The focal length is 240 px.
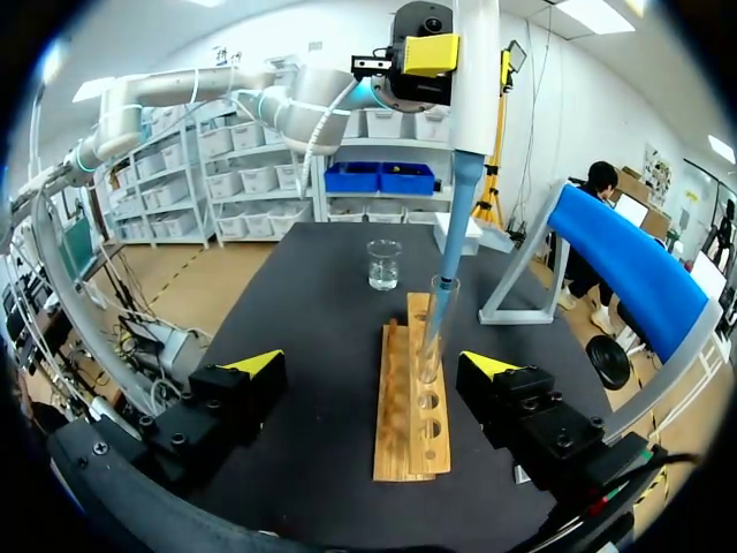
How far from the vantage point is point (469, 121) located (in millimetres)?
96

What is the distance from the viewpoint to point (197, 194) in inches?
78.95

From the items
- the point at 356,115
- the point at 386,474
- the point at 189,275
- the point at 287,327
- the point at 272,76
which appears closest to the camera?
the point at 386,474

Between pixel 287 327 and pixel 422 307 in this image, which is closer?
pixel 422 307

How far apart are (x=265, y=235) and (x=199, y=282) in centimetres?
75.8

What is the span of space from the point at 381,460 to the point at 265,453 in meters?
0.142

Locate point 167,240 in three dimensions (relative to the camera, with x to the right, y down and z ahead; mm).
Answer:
(-2564, -361, 2203)

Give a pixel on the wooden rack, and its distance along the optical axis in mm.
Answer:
(402,426), 242 mm

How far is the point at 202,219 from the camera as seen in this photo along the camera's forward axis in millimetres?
2198

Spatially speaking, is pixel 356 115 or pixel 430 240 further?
pixel 356 115

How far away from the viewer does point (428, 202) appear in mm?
2297

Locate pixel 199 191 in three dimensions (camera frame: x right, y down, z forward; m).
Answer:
(-1.877, -0.836, 2.039)

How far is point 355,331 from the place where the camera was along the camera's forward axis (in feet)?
1.290

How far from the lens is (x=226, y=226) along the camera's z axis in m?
2.031

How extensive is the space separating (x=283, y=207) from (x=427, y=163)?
1446 mm

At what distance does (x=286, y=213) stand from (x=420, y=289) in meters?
1.853

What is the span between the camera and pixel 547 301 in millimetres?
377

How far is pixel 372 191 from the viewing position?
1.791 metres

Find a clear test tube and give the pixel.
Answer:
[432,346]
